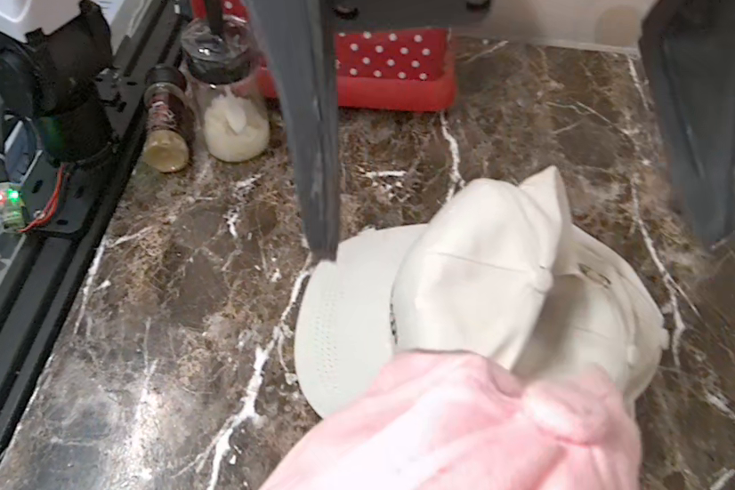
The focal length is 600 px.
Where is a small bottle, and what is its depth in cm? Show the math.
Position in the image: (167, 103)
Endpoints: (166, 173), (169, 65)
Size in the image = sqrt((169 - 166)**2 + (173 - 65)**2) = 108 px
Actual size ~ 11.0 cm
Depth = focal length * actual size / size in the image = 600 * 11.0 / 108 = 61.1 cm
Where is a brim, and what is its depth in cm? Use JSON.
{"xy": [345, 344], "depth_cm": 46.1}
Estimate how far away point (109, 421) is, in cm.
44.1
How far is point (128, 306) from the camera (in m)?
0.494
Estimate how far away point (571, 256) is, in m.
0.393
